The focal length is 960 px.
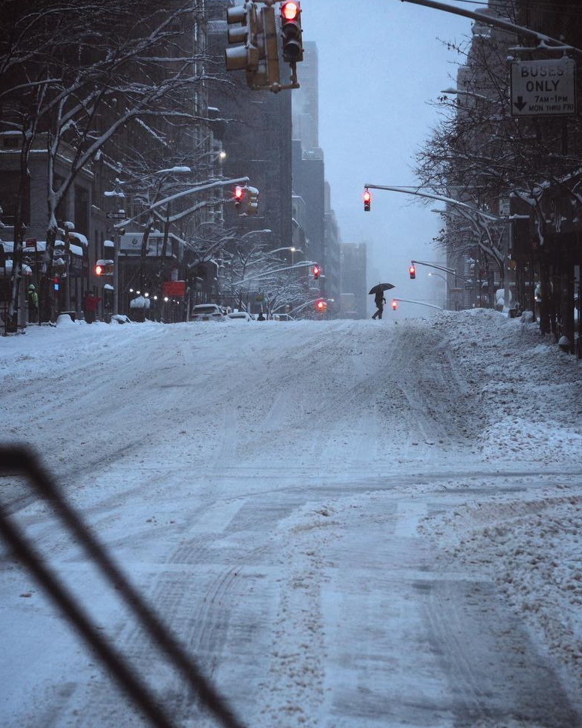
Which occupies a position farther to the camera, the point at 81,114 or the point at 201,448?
the point at 81,114

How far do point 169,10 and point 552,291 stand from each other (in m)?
15.2

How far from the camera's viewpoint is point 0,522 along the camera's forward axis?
937 centimetres

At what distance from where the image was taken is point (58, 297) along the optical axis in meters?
60.3

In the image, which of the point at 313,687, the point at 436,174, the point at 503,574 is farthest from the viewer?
the point at 436,174

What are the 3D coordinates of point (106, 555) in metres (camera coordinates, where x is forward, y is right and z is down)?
(8.09, -1.56, 1.62)

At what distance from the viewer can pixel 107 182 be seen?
74.9 meters

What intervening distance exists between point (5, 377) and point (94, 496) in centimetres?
1211

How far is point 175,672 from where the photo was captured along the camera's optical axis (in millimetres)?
5382

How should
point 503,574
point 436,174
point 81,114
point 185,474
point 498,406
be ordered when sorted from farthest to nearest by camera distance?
point 81,114, point 436,174, point 498,406, point 185,474, point 503,574

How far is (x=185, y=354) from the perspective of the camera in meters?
25.5

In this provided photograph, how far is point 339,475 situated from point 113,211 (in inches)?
2562

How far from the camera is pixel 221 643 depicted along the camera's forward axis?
5902 mm

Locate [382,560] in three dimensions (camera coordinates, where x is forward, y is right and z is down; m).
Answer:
(8.04, 0.77, 1.65)

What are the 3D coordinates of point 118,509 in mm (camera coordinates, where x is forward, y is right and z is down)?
(10066, -1814, 1531)

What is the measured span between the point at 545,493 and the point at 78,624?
622 cm

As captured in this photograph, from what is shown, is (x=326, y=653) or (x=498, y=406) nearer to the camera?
(x=326, y=653)

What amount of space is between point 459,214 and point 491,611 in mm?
49560

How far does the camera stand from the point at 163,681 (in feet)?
17.2

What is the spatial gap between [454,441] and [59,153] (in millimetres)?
47773

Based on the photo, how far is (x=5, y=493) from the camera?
10948 mm

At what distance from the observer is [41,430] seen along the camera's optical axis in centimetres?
1577

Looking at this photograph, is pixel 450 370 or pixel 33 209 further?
pixel 33 209
